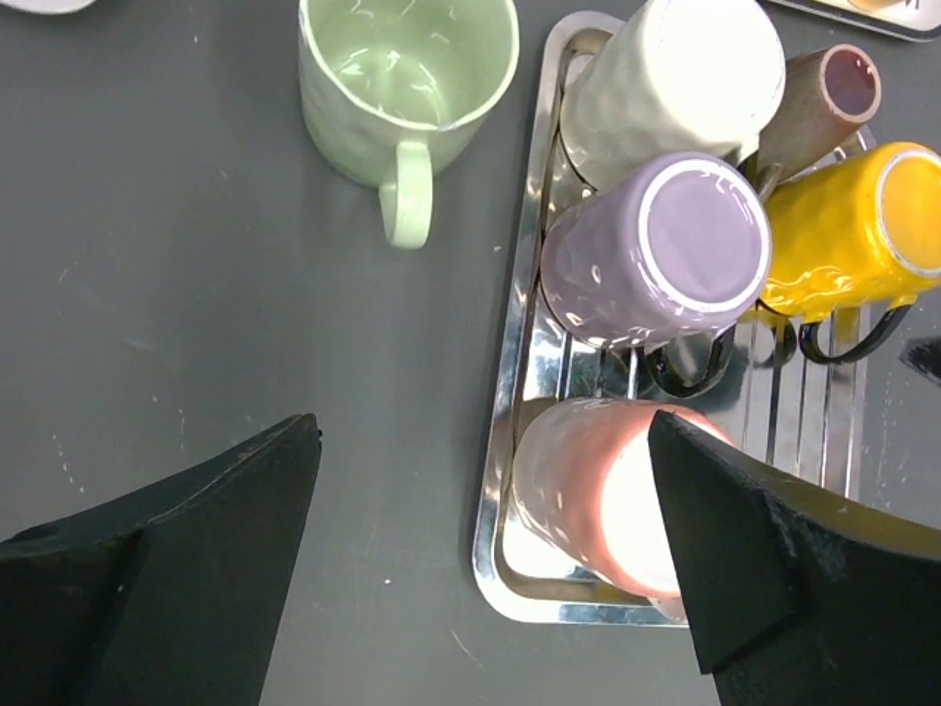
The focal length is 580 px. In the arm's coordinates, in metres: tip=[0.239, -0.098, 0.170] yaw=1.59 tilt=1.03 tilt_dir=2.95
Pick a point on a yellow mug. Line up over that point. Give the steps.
Yellow mug: pixel (857, 224)
Where the gripper would land: (388, 426)
Gap right in the picture ≈ 0.227 m
Gap up in the picture ≈ 0.103 m
Picture right, in the arm's axes = (cos(yaw), sin(yaw)) = (cos(1.59), sin(1.59)) = (-0.019, 1.000)
Picture up, in the arm's axes = (-sin(yaw), cos(yaw)) = (-1.000, -0.019)
Move = gap right × picture right + gap up × picture up = 0.227 × (-0.019, 1.000) + 0.103 × (-1.000, -0.019) = (-0.107, 0.225) m
New position = tip + move = (0.239, -0.098) + (-0.107, 0.225) = (0.132, 0.127) m
Length of the move = √((-0.107)² + 0.225²) = 0.249 m
Lined up already (within 0.02 m)? 0.249 ≥ 0.02, so no
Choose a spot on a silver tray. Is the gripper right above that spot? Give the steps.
Silver tray: pixel (791, 415)
Where the gripper would land: (388, 426)
Gap right in the picture ≈ 0.263 m
Gap up in the picture ≈ 0.006 m
Picture right, in the arm's axes = (cos(yaw), sin(yaw)) = (cos(1.59), sin(1.59)) = (-0.019, 1.000)
Picture up, in the arm's axes = (-sin(yaw), cos(yaw)) = (-1.000, -0.019)
Move = gap right × picture right + gap up × picture up = 0.263 × (-0.019, 1.000) + 0.006 × (-1.000, -0.019) = (-0.011, 0.263) m
New position = tip + move = (0.239, -0.098) + (-0.011, 0.263) = (0.228, 0.165) m
Length of the move = √((-0.011)² + 0.263²) = 0.263 m
Lined up (within 0.02 m)? 0.263 ≥ 0.02, so no
